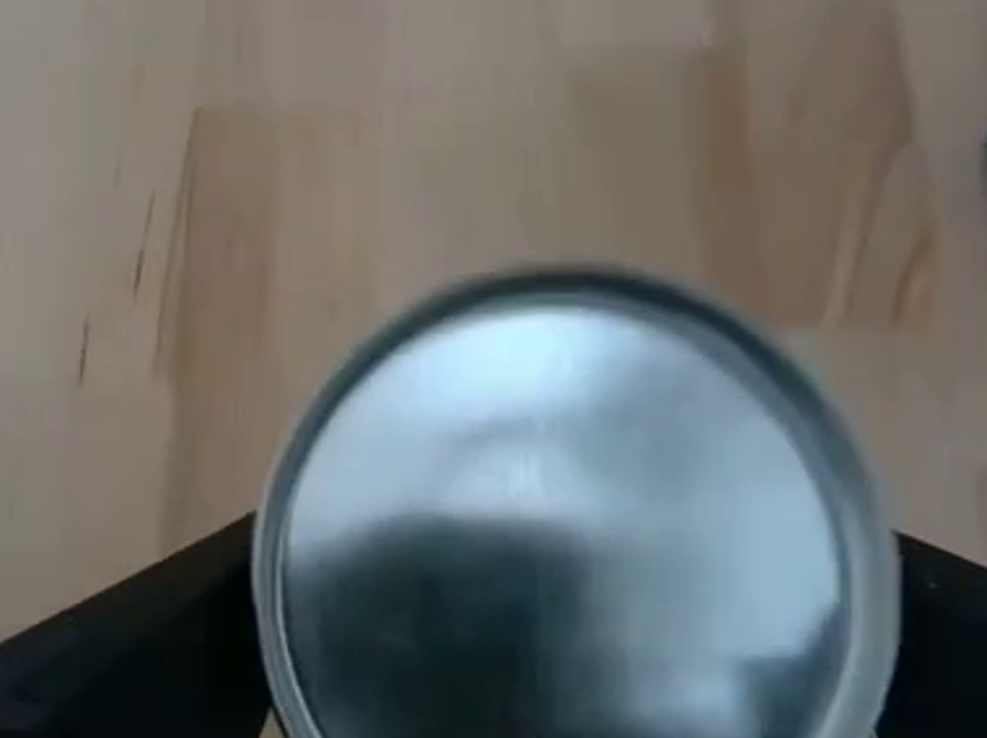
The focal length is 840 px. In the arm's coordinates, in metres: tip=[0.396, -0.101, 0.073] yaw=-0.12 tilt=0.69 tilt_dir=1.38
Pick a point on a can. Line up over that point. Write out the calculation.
Can: at (578, 558)
Going straight down, the gripper lands at: (577, 560)
Gap right in the picture ~ -0.003 m
Gap up in the picture ~ -0.003 m
Picture right, in the arm's axes = (cos(yaw), sin(yaw)) = (cos(-0.12), sin(-0.12)) = (0.993, -0.120)
Picture up, in the arm's axes = (-sin(yaw), cos(yaw)) = (0.120, 0.993)
Move = gap right * picture right + gap up * picture up = -0.003 * (0.993, -0.120) + (-0.003) * (0.120, 0.993) = (-0.003, -0.003) m
Target = tip + move = (0.396, -0.101) + (-0.003, -0.003) = (0.393, -0.104) m
Length of the move = sqrt((-0.003)**2 + (-0.003)**2) = 0.004 m
Already lined up (within 0.02 m)? 0.004 < 0.02, so yes
